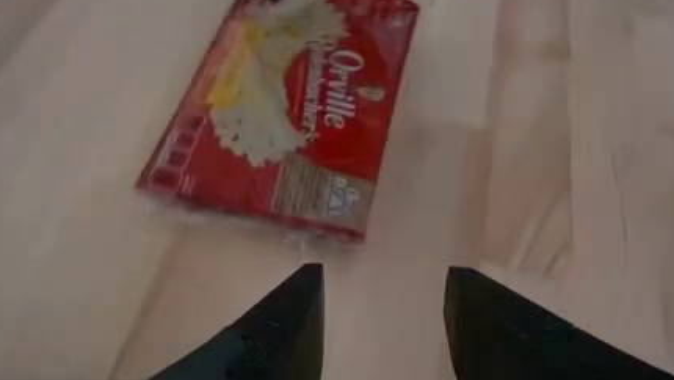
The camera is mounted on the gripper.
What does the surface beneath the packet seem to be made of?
Light-coloured wood
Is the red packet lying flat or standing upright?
The red packet is lying flat.
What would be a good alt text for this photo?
A red Orville Redenbacher's popcorn packet lies on a pale wooden surface in front of two dark gripper fingers.
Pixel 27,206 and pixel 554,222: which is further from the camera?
pixel 554,222
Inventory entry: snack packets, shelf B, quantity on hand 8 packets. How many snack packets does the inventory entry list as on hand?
The entry lists 8 packets on hand.
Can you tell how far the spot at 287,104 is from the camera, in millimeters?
246 mm
